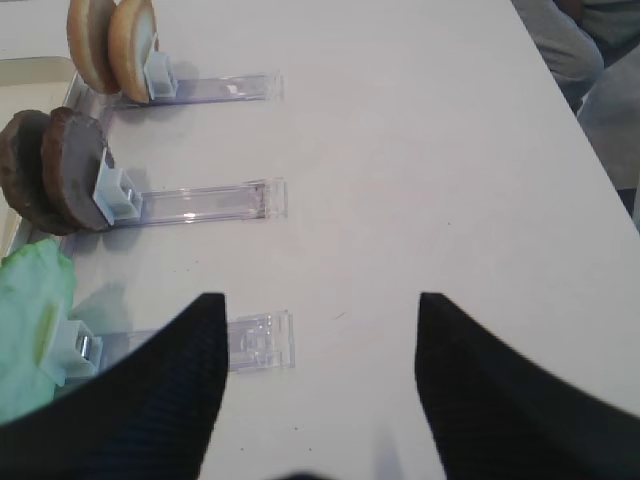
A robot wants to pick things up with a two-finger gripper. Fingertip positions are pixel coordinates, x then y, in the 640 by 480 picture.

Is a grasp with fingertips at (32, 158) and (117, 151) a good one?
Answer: Yes

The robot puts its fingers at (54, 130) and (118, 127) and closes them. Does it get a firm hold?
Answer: Yes

